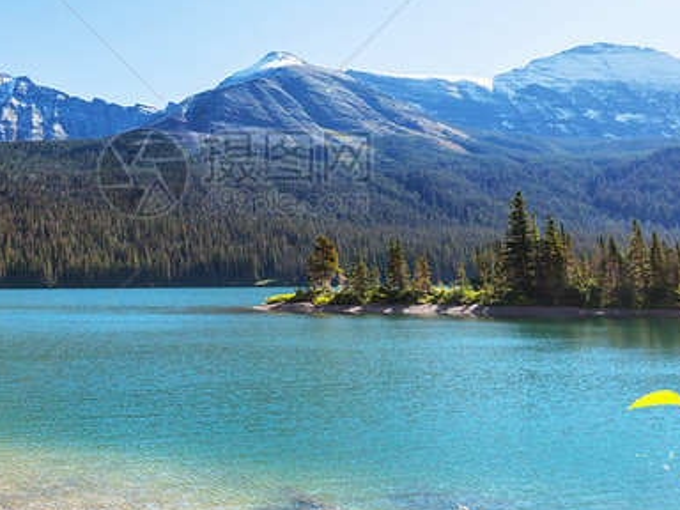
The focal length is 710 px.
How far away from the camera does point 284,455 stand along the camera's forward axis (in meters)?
18.5

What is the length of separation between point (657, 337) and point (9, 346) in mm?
42700

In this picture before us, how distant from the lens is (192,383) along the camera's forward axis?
2961 centimetres

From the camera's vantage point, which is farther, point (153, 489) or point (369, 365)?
point (369, 365)

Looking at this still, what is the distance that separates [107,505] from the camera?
13938mm

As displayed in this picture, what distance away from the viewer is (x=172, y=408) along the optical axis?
24.1 m

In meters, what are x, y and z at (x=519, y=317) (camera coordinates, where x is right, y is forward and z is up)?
(17.13, 75.32, -5.84)

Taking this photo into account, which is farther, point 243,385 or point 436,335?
point 436,335

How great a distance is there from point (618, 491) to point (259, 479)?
24.9 feet

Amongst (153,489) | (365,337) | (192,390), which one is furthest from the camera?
(365,337)

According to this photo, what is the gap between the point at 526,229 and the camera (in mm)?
79625

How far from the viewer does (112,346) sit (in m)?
43.7

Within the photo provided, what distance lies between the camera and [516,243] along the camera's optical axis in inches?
3156

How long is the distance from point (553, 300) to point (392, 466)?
65471 millimetres

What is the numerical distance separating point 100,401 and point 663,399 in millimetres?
24831

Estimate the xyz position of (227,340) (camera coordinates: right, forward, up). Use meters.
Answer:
(-7.84, 48.49, -5.69)

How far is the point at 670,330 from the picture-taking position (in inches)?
2305

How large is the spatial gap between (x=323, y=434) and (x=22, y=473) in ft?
27.8

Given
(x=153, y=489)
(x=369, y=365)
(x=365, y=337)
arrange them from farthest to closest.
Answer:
(x=365, y=337) > (x=369, y=365) > (x=153, y=489)

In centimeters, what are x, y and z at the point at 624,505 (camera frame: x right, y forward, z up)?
(543, 1576, -484)

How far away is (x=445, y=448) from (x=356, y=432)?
2718mm

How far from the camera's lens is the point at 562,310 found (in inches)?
3082
